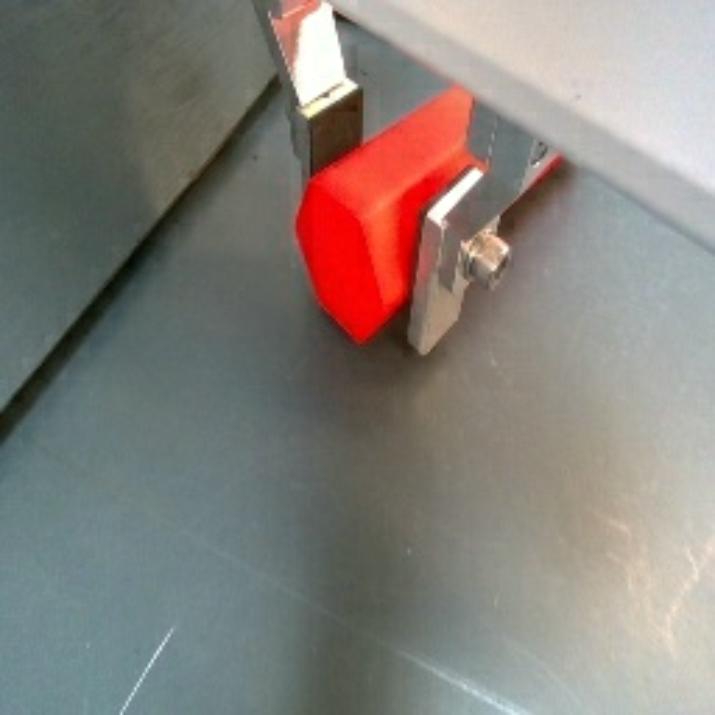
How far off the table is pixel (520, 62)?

Its height is 8.6 centimeters.

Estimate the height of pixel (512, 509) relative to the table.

It's 0.0 centimeters up.

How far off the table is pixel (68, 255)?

Its height is 1.7 centimeters.

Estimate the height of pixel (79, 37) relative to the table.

It's 4.6 centimeters up.

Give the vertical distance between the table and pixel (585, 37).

Its height is 8.9 centimeters.

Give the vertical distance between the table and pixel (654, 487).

Its height is 0.0 centimeters.

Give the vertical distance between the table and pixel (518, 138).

Its height is 6.6 centimeters.

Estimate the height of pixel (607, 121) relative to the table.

Its height is 8.5 centimeters.

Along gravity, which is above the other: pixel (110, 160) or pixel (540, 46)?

It's pixel (540, 46).

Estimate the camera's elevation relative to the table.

The camera is at 11.5 centimeters.

